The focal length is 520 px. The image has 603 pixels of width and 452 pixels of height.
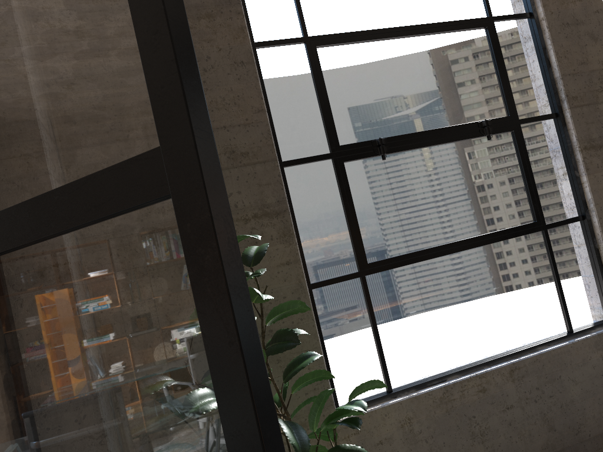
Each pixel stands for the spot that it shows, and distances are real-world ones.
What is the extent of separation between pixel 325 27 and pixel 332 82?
296mm

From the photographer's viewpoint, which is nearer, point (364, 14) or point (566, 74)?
point (364, 14)

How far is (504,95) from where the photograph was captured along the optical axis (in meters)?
3.01

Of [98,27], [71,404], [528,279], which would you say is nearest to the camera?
[98,27]

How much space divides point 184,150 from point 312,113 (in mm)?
2251

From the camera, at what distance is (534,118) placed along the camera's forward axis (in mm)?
3045

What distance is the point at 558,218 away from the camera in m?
3.03

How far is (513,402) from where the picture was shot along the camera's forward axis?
2.73 meters

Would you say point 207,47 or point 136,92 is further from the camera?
point 207,47

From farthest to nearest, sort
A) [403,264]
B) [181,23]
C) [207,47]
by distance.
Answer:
[403,264] > [207,47] > [181,23]

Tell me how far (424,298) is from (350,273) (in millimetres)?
437

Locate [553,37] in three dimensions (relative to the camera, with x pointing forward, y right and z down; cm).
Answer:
(307, 148, -111)

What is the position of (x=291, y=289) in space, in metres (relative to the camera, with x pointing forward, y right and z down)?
(2.48, -0.05, 0.30)

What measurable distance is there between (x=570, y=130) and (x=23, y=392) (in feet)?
10.4

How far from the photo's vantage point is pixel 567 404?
2.82 metres

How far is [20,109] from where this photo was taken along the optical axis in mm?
636

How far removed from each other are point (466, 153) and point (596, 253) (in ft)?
3.23

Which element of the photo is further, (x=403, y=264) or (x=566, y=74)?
(x=566, y=74)

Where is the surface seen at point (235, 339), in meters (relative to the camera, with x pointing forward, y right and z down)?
(0.49, -0.06, 0.11)

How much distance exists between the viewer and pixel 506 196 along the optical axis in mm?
2948

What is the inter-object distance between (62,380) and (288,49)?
2.35 metres

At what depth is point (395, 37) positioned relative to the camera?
9.42 ft

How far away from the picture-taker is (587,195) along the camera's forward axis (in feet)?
9.99
